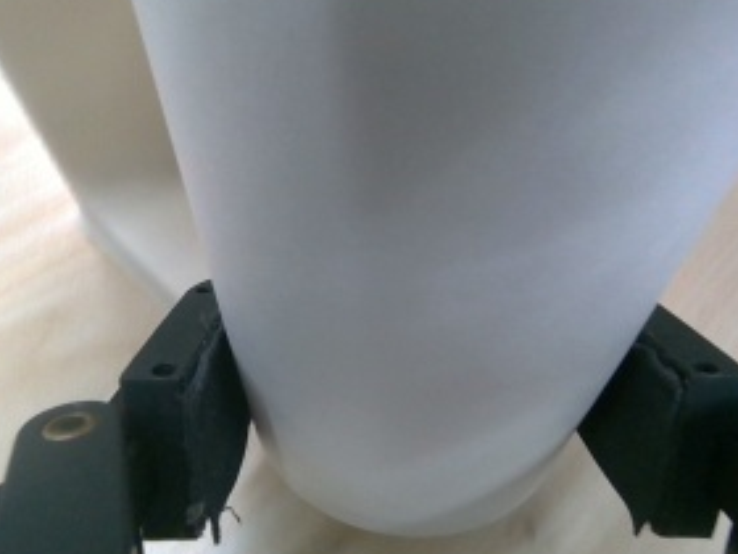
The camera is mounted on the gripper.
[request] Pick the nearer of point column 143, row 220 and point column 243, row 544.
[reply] Point column 243, row 544.
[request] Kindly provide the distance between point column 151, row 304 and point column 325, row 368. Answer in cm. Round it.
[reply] 10 cm.
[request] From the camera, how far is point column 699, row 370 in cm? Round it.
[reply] 7 cm.
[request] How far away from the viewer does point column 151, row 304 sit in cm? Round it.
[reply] 15 cm.
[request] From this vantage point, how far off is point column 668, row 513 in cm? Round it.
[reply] 7 cm.
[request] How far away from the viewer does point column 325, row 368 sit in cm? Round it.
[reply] 6 cm.
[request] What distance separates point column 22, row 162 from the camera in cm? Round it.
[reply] 17 cm.
